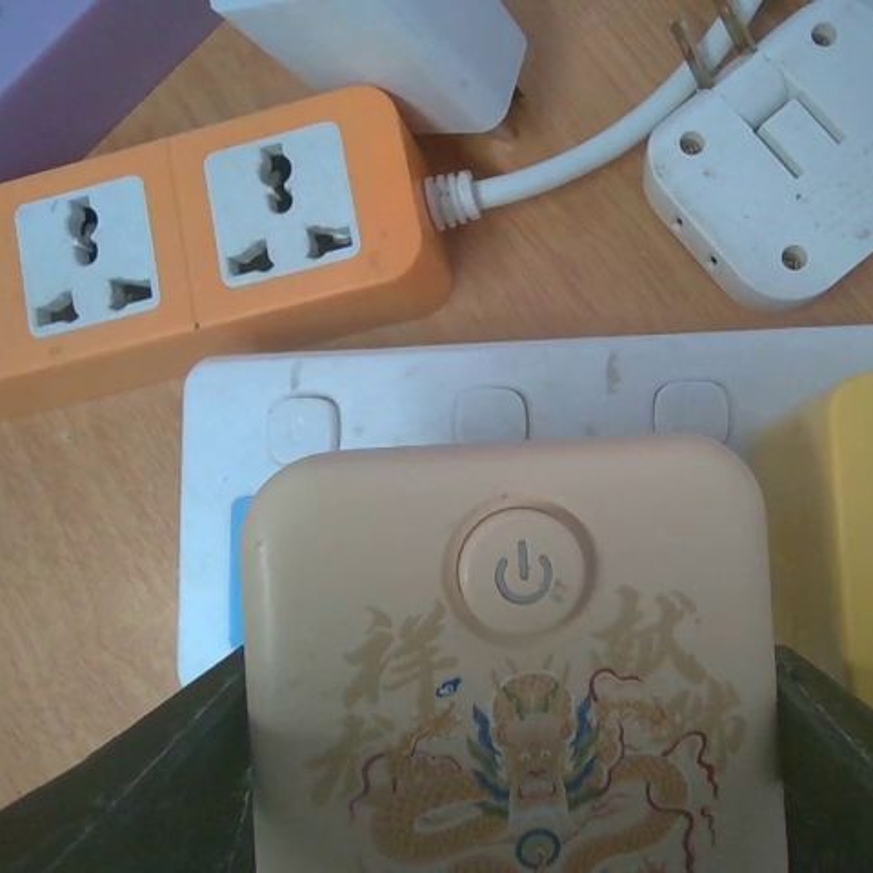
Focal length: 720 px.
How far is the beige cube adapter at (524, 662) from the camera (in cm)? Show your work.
Real span ≈ 5.2 cm
Edge pixels: (248, 674), (771, 652)
Span in pixels = √((771 − 248)² + (674 − 652)²) = 523 px
Depth = focal length × real span / span in pixels = 720 × 5.2 / 523 = 7.2 cm
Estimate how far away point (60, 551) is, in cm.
19.4
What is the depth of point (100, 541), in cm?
19.3
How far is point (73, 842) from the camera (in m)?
0.053
